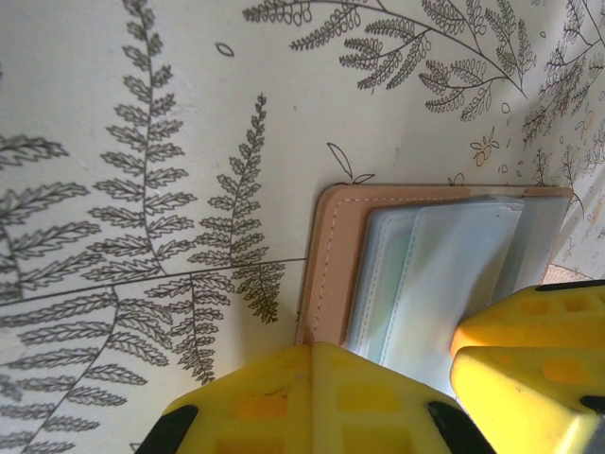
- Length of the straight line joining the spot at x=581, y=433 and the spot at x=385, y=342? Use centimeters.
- approx 5.0 cm
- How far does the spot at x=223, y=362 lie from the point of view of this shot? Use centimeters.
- Close to 8.1 cm.
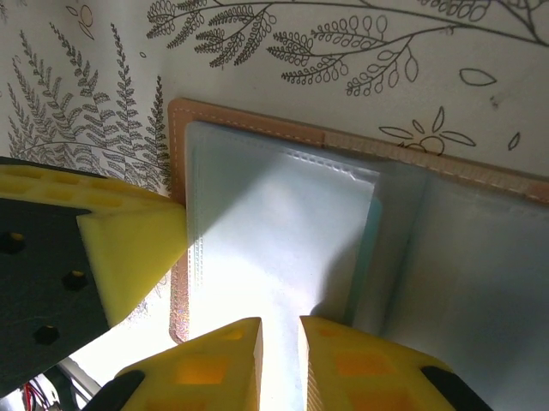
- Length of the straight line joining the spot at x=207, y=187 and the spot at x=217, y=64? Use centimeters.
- approx 3.7 cm
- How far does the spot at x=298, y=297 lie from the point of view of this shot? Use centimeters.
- Close to 9.5 cm.
